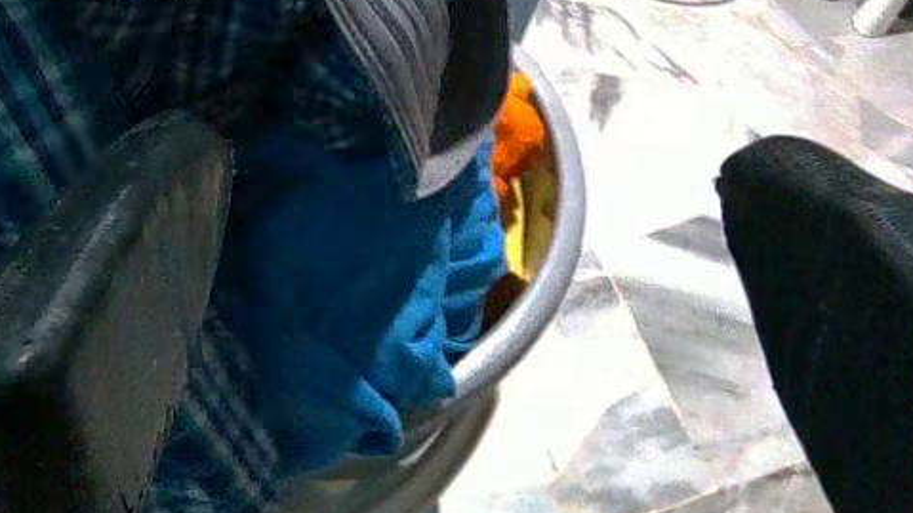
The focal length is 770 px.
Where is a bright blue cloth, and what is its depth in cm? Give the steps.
Location: (353, 287)
Endpoints: (345, 452), (370, 153)
Size in pixels = sqrt((370 - 345)^2 + (452 - 153)^2) = 300 px
Actual size: about 9.6 cm
Distance = focal length * actual size / size in pixels = 770 * 9.6 / 300 = 24.6 cm
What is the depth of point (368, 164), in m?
0.231
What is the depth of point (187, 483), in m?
0.223
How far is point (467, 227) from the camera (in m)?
0.294
